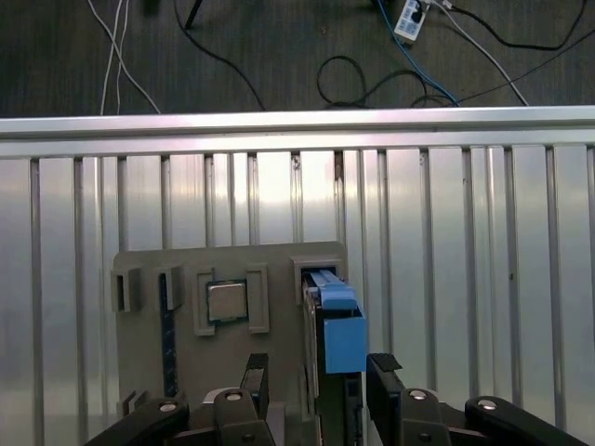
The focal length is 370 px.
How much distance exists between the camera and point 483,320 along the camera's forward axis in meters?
0.342

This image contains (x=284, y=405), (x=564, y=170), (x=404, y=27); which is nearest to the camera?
(x=284, y=405)

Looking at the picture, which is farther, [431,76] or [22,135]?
[431,76]

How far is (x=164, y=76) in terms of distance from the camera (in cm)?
118.8

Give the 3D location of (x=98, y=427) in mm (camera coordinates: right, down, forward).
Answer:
(-180, 183, 332)

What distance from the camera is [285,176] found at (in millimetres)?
342

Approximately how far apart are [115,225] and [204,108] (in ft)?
3.080

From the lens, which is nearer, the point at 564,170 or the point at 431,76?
the point at 564,170

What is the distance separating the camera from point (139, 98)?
118.8cm

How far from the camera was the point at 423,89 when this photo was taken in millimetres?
1197

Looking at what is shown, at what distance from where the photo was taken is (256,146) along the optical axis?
0.341 meters

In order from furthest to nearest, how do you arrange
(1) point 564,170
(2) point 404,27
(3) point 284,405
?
(2) point 404,27
(1) point 564,170
(3) point 284,405

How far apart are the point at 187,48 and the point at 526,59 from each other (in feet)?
3.676

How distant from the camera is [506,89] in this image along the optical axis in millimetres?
1208

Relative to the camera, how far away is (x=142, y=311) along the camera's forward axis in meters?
0.327

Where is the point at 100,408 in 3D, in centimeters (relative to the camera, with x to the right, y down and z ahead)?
(-17.8, 16.6, 33.4)

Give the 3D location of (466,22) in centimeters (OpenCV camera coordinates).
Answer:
(56.5, -67.7, 120.7)

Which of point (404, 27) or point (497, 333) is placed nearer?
point (497, 333)

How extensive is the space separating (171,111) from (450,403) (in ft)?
3.743

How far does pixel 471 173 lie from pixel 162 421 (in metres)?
0.336

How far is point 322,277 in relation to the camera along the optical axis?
0.257 m

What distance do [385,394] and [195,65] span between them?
1.264 m

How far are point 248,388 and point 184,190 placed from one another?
25.4cm
